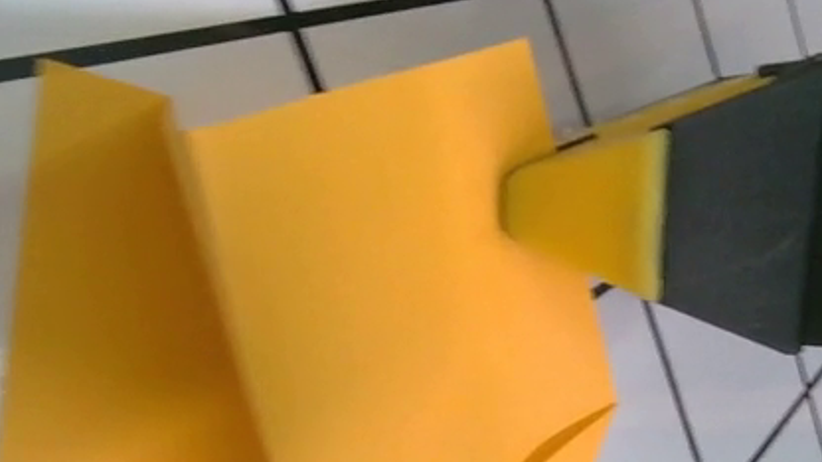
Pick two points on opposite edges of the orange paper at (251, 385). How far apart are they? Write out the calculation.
Physical size ≈ 12.3 cm
Edge pixels: (10, 358), (603, 426)
Size in the image = √((603 − 10)² + (426 − 358)²) = 597 px
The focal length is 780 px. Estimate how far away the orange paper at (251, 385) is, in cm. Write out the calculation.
Depth = focal length × physical size / size in the image = 780 × 12.3 / 597 = 16.1 cm
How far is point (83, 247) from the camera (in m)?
0.146
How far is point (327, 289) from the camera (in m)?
0.141
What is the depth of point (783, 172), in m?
0.156
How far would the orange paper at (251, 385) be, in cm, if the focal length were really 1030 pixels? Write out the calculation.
Depth = focal length × physical size / size in the image = 1030 × 12.3 / 597 = 21.2 cm
